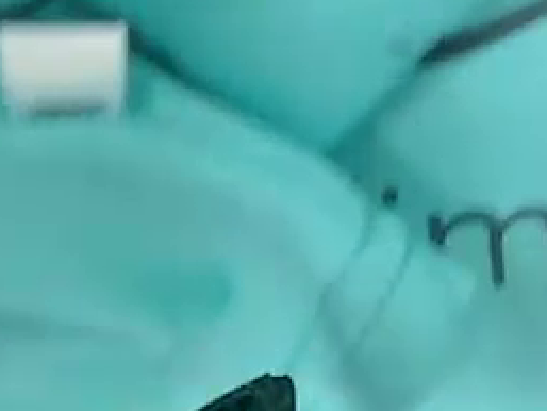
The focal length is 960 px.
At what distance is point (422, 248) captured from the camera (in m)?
0.147

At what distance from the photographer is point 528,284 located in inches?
5.86

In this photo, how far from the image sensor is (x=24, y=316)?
14.8 cm

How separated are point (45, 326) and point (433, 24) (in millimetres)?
75

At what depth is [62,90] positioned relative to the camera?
0.400ft

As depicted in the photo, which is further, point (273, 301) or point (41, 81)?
point (273, 301)

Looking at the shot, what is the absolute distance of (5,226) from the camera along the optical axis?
13.6 cm

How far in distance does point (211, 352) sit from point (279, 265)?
0.022 m

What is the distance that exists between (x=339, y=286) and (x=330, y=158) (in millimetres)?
19

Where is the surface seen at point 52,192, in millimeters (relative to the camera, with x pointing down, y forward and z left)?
(-2, 133, 30)

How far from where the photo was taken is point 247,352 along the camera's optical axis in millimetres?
153

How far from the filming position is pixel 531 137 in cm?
13.7

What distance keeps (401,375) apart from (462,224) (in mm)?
28

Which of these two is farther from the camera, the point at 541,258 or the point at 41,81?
the point at 541,258

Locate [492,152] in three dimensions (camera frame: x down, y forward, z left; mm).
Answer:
(-8, 139, -32)

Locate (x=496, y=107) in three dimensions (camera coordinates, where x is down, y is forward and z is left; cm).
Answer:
(-1.4, 13.5, -3.2)

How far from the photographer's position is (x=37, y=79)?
0.396 ft

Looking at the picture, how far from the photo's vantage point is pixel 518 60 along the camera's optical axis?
13.2 centimetres

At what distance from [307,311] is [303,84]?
37mm

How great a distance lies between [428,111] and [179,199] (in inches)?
1.47
